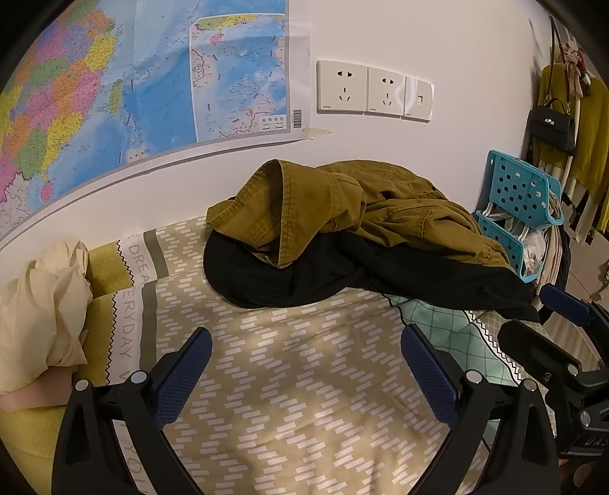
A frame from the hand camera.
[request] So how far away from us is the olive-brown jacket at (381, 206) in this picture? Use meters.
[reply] The olive-brown jacket at (381, 206) sits about 0.283 meters away.
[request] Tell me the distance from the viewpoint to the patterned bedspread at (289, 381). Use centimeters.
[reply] The camera is 19.4 centimeters from the patterned bedspread at (289, 381).
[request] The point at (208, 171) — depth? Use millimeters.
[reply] 289 millimeters.
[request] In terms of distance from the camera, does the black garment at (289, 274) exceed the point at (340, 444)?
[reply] yes
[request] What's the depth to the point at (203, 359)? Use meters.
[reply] The depth is 0.095 meters.
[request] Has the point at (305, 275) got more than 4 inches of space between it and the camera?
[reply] yes
